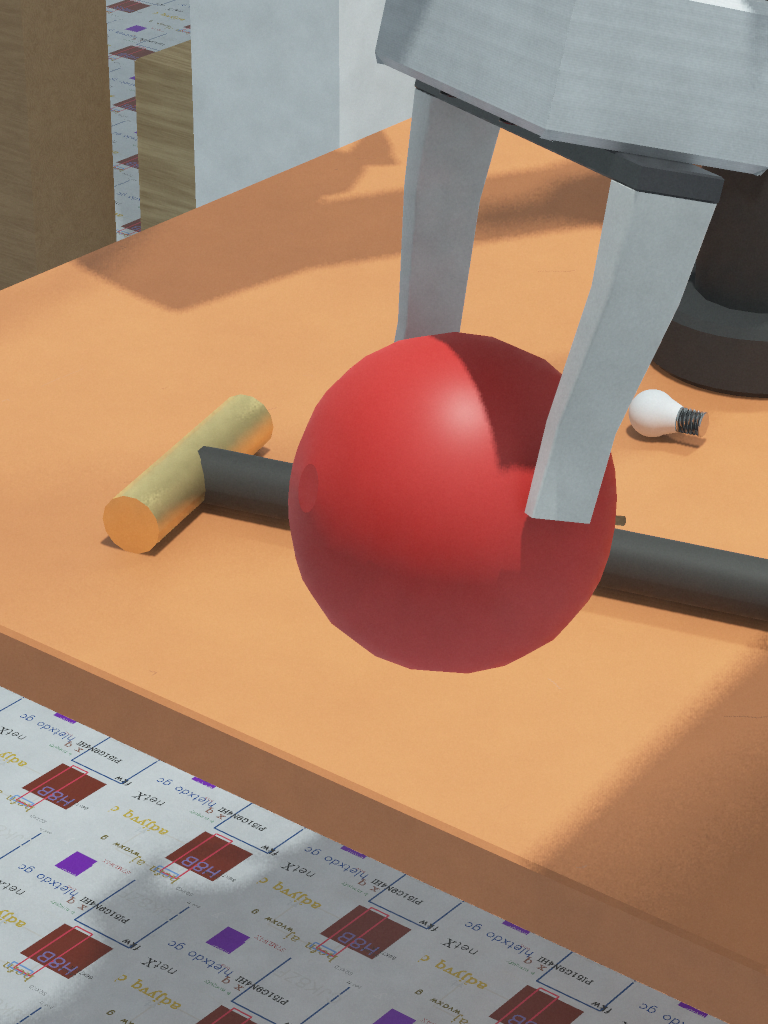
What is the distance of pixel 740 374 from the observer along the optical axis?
129.4cm

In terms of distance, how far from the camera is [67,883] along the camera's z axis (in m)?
2.28

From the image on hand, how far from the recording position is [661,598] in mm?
1121

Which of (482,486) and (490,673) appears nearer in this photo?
(482,486)

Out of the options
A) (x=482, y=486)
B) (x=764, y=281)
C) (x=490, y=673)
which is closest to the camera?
(x=482, y=486)

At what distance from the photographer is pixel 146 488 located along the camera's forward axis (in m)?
1.16

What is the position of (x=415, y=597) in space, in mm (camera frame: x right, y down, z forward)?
(7, 20, 634)

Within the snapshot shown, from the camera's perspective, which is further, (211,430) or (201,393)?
(201,393)

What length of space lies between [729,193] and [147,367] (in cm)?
29.1

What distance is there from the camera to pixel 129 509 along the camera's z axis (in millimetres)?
1154

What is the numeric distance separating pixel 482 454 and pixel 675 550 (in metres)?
0.50

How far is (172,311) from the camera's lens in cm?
139.1

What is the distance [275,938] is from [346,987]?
8.6cm

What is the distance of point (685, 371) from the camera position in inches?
51.53

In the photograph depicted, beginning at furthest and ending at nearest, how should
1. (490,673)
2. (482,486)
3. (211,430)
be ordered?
(211,430)
(490,673)
(482,486)

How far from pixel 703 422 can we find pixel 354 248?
0.29m

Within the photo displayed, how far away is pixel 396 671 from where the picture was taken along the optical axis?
107.7 centimetres

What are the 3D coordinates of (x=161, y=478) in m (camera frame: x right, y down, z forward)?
(-0.094, -0.014, 1.167)

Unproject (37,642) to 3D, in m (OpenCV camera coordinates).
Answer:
(-0.138, 0.052, 1.097)

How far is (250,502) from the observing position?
1.18m

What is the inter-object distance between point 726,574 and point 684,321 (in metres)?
0.23

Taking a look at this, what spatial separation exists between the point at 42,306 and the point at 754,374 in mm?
365
